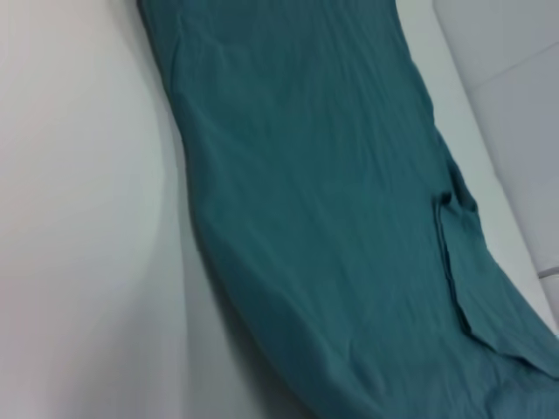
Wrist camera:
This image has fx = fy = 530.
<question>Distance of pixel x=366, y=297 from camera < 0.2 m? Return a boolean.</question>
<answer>False</answer>
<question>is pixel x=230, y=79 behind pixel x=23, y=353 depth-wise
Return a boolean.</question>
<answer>True</answer>
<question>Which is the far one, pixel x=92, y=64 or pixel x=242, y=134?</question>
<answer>pixel x=242, y=134</answer>
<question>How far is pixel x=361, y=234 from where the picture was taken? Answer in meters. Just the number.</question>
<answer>0.384</answer>
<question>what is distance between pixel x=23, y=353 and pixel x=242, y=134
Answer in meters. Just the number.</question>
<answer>0.180</answer>
